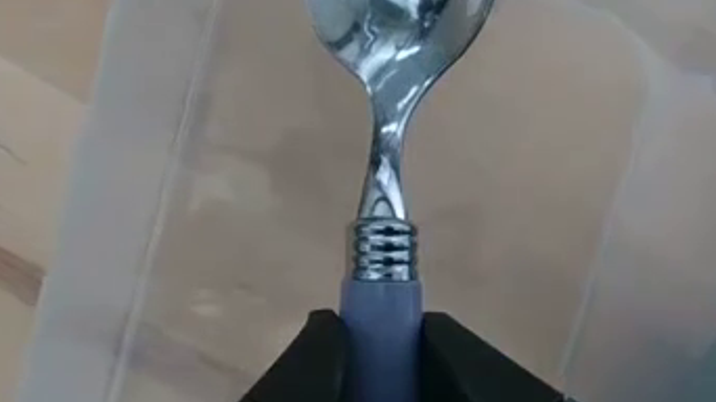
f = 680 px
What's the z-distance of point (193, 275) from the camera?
~18.2 centimeters

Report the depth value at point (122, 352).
~18.2 centimeters

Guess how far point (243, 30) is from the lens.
~17.9 centimeters

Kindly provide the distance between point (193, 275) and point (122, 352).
~2.9 centimeters

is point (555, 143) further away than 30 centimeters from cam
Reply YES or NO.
NO

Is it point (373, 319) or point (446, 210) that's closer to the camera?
point (373, 319)

